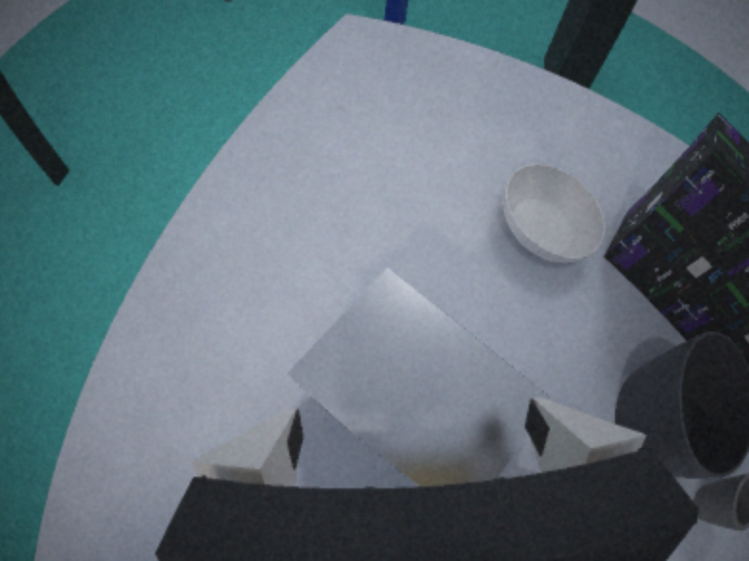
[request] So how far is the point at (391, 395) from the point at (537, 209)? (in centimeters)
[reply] 21.6 cm
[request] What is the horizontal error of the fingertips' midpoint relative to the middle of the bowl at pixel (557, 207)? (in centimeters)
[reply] 19.9 cm
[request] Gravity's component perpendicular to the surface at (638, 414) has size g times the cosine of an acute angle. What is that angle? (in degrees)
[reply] 85°
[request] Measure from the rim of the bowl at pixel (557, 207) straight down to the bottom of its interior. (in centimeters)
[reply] 2.7 cm
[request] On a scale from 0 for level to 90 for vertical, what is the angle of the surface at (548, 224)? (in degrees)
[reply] 0°
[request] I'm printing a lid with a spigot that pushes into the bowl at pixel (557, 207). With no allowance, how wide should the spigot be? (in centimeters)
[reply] 8.6 cm
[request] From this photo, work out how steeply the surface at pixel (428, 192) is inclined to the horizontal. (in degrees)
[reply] 0°
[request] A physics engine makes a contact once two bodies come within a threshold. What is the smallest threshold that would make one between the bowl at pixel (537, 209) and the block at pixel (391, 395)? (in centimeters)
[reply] 10.3 cm
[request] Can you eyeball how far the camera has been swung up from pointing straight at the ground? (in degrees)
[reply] 25°
